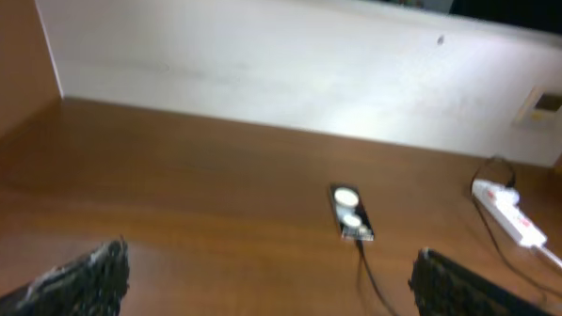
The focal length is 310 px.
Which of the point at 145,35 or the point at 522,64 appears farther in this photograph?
the point at 522,64

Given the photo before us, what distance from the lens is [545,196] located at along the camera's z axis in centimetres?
89.2

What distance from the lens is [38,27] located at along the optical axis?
74.6cm

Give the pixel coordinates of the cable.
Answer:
(372, 279)

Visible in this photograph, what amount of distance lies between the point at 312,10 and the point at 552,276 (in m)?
0.786

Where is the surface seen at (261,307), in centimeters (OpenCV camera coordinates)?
(-2.9, 22.0, 45.1)

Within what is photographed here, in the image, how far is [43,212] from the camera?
1.693 feet

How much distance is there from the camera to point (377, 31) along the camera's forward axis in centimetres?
80.9

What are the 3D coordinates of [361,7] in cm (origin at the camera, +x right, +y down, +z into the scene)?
(20.6, -38.6, 77.4)

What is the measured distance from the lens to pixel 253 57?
2.742ft

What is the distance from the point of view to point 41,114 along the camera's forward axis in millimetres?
766

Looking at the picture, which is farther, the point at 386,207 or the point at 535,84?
the point at 535,84

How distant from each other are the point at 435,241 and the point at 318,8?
24.16 inches

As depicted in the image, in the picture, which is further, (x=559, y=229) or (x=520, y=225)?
(x=559, y=229)

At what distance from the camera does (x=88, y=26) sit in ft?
2.531

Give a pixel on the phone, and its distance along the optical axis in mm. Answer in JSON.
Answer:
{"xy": [350, 213], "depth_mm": 658}

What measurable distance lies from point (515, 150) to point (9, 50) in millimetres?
1468

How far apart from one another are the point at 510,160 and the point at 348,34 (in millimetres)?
742

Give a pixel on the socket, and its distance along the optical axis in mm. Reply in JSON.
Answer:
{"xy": [511, 212], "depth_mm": 736}

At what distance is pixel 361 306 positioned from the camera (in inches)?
19.04

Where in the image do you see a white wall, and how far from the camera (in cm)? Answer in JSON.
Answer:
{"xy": [285, 70], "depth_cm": 85.8}
